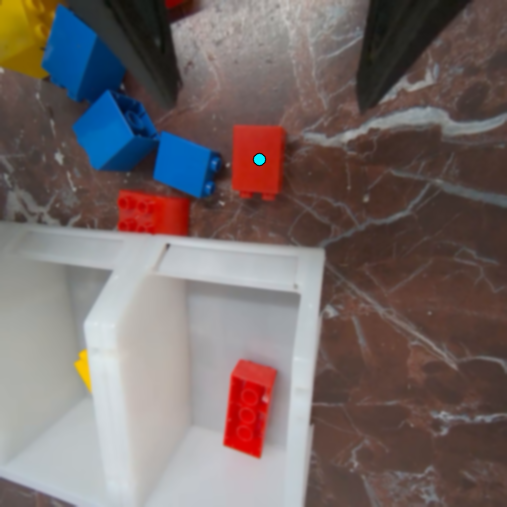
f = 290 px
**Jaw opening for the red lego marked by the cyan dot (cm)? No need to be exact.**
3

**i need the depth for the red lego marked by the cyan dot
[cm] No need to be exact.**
18

